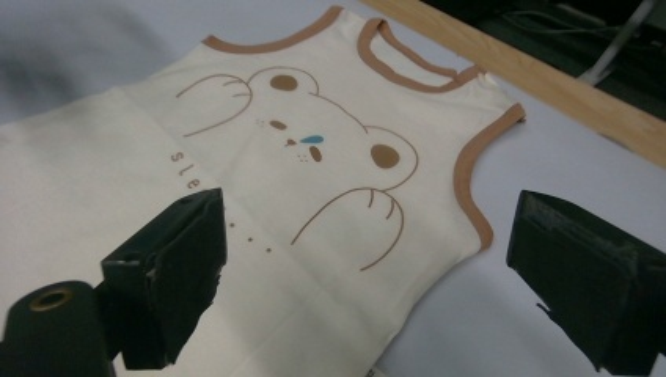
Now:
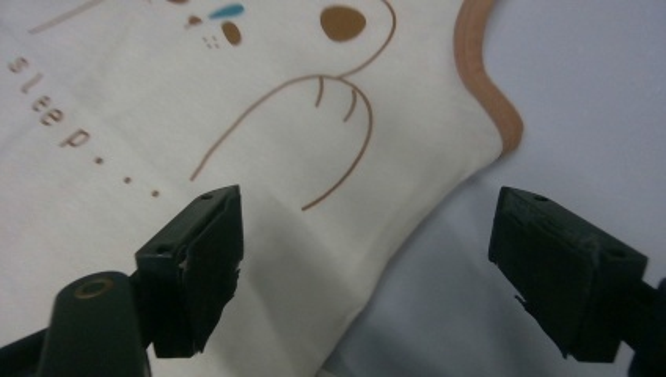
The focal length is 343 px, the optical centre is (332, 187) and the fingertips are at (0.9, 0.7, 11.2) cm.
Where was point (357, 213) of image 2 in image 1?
[394, 276]
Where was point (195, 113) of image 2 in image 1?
[293, 202]
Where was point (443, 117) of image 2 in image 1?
[447, 223]
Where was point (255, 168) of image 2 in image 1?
[332, 241]
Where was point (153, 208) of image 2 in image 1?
[268, 259]
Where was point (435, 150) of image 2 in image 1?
[441, 242]
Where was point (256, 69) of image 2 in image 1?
[331, 179]
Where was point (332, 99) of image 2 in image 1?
[378, 204]
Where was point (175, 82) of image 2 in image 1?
[280, 181]
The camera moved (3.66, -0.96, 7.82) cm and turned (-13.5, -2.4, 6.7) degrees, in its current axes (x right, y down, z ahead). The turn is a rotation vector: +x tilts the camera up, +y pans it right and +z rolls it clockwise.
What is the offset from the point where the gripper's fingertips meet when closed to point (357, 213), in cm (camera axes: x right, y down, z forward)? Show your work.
Same point in image 1: (394, 276)
Lens distortion: small
Corrected for the turn = (394, 276) rotated by (13.5, 2.4, -6.7) degrees = (412, 185)
Shift in x = 412 - 357 = 55 px
Pixels from centre = 412 - 332 = 80 px
Depth = (focal length * move right - pixels from centre * move ahead) / shift = (343 * 3.66 - 80 * 7.82) / 55 = (1255.38 - 625.6) / 55 = 629.78 / 55 = 11.5 cm
Right of the camera = (x - centre x) * depth / focal length = (357 - 332) * 11.5 / 343 = 0.8 cm
Down from the camera = (y - centre y) * depth / focal length = (213 - 187) * 11.5 / 343 = 0.9 cm
From the fingertips = (right, down, depth) - fingertips = (0.8, 0.9, 11.5) - (0.9, 0.7, 11.2) = (-0.1, 0.2, 0.3) cm
Would the fingertips close on that exact spot? yes
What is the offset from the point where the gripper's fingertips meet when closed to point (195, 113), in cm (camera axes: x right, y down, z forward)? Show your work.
Same point in image 1: (293, 202)
Lens distortion: small
Corrected for the turn = (293, 202) rotated by (13.5, 2.4, -6.7) degrees = (304, 124)
Shift in x = 304 - 195 = 109 px
Pixels from centre = 304 - 332 = -28 px
Depth = (focal length * move right - pixels from centre * move ahead) / shift = (343 * 3.66 - (-28) * 7.82) / 109 = (1255.38 - (-218.96)) / 109 = 1474.34 / 109 = 13.5 cm
Right of the camera = (x - centre x) * depth / focal length = (195 - 332) * 13.5 / 343 = -5.4 cm
Down from the camera = (y - centre y) * depth / focal length = (113 - 187) * 13.5 / 343 = -2.9 cm
From the fingertips = (right, down, depth) - fingertips = (-5.4, -2.9, 13.5) - (0.9, 0.7, 11.2) = (-6.3, -3.6, 2.3) cm
Would the fingertips close on that exact spot? no
